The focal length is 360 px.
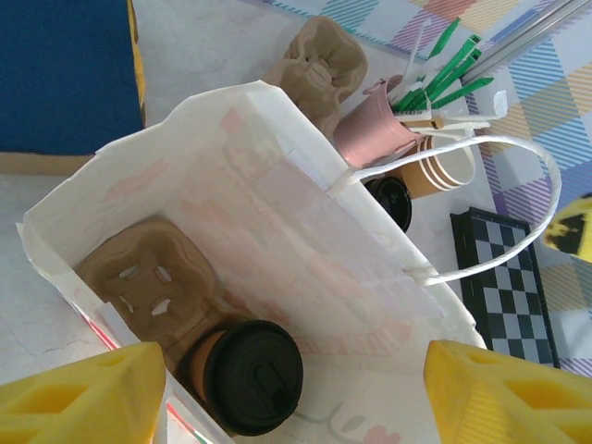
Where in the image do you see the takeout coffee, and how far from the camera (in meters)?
(252, 375), 0.286 meters

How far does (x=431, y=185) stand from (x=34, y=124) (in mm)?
474

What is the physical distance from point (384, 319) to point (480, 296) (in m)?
0.417

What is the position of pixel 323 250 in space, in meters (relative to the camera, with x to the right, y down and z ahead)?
(0.022, 0.018, 0.242)

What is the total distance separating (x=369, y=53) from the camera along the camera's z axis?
676 millimetres

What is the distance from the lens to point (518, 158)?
778 mm

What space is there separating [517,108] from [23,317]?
925 mm

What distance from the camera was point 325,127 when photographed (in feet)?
1.470

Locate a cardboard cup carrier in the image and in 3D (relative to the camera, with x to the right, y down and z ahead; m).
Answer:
(149,277), at (-0.145, 0.056, 0.371)

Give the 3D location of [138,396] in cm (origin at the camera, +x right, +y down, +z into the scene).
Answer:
(-3.3, 3.8, 7.9)

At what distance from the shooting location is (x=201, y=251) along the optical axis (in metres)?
0.371

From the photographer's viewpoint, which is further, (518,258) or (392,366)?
(518,258)

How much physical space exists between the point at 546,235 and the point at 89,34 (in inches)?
17.49

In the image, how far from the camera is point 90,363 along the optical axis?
77 millimetres

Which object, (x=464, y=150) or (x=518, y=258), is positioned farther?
(x=518, y=258)

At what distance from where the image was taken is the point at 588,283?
2.181ft

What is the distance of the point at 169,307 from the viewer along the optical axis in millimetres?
372

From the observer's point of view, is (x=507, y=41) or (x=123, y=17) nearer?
(x=123, y=17)

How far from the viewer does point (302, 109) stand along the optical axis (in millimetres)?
483
